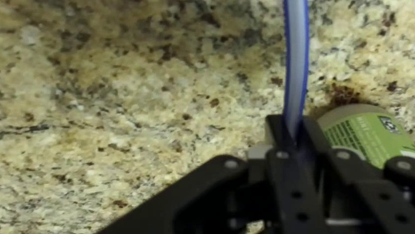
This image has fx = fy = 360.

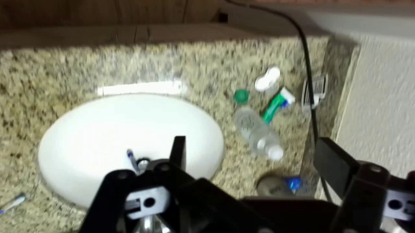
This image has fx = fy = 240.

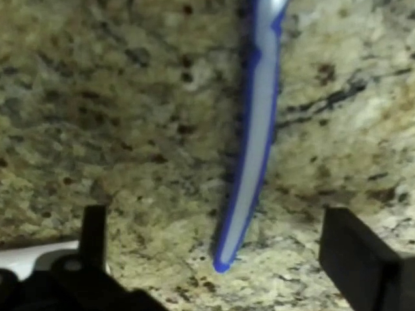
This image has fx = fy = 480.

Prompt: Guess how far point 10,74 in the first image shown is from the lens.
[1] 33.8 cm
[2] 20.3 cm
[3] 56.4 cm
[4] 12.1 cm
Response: [2] 20.3 cm

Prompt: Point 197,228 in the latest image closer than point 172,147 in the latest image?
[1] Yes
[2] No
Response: [2] No

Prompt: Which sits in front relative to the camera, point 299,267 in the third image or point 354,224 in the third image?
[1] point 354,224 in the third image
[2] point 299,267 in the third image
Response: [1] point 354,224 in the third image

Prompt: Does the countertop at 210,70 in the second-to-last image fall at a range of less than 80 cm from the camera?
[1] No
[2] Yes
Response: [2] Yes

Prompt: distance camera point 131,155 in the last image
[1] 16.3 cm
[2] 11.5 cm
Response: [1] 16.3 cm

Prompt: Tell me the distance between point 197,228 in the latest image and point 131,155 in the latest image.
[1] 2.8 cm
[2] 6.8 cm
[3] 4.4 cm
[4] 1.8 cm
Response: [3] 4.4 cm

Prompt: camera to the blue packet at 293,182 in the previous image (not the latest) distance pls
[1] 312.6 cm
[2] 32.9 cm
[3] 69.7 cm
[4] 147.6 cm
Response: [3] 69.7 cm

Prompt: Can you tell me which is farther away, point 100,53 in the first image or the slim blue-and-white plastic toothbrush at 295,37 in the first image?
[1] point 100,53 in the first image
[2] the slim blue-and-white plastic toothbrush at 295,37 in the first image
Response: [1] point 100,53 in the first image

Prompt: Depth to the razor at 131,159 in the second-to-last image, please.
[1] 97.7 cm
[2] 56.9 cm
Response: [2] 56.9 cm

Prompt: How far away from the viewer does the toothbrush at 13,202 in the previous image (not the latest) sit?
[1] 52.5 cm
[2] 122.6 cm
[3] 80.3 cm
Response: [1] 52.5 cm

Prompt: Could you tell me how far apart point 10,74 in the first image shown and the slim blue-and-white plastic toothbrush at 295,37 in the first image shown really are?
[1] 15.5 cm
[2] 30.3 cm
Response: [1] 15.5 cm

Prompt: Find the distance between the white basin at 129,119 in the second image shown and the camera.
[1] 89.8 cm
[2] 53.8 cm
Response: [2] 53.8 cm

